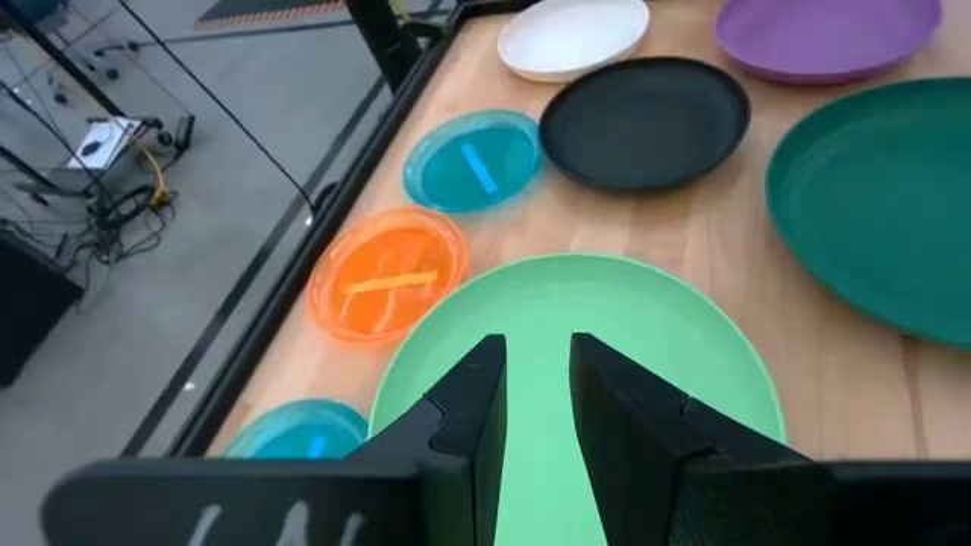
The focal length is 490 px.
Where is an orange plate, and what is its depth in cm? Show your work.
Position in the image: (389, 270)
Endpoints: (323, 330), (446, 217)
Apparent size = sqrt((446 - 323)**2 + (330 - 217)**2) = 167 px
True size ~ 15.9 cm
Depth = focal length * true size / apparent size = 490 * 15.9 / 167 = 46.7 cm
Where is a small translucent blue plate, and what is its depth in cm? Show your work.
Position in the image: (474, 164)
Endpoints: (403, 180), (539, 146)
Apparent size = sqrt((539 - 403)**2 + (180 - 146)**2) = 140 px
True size ~ 15.3 cm
Depth = focal length * true size / apparent size = 490 * 15.3 / 140 = 53.5 cm
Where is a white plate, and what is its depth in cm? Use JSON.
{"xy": [568, 37], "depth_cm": 65.0}
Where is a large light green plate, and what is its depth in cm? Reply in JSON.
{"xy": [551, 296], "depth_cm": 39.0}
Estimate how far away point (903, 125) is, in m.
0.414
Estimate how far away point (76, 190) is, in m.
2.462
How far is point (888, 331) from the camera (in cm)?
32.7
